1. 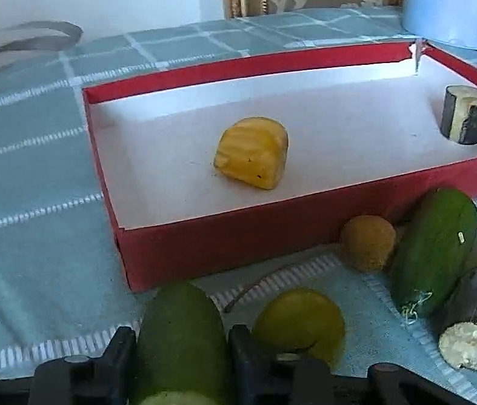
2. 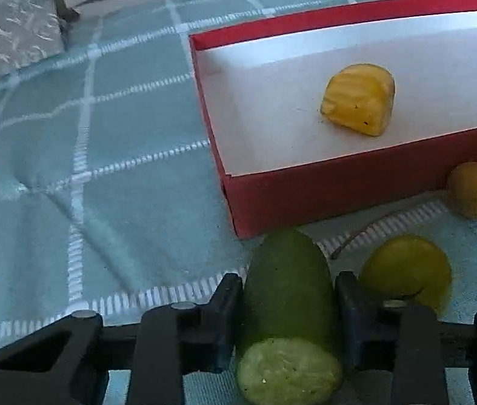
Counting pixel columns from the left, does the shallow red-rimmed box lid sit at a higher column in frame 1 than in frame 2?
no
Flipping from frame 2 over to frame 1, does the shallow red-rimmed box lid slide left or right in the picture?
left
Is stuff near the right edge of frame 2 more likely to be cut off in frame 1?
no
